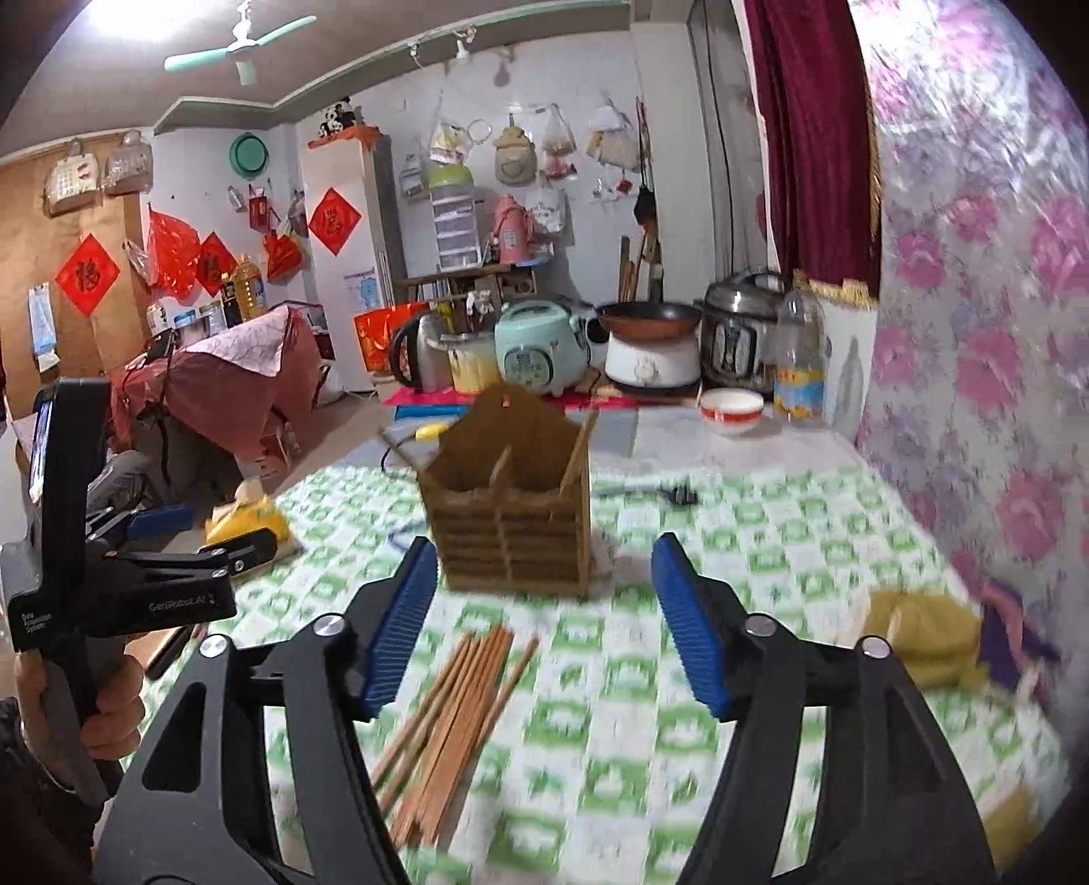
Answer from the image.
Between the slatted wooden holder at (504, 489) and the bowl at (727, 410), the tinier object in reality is the bowl.
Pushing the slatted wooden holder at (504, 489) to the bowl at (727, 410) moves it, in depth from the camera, farther
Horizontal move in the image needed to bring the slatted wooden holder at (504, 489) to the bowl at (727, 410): right.
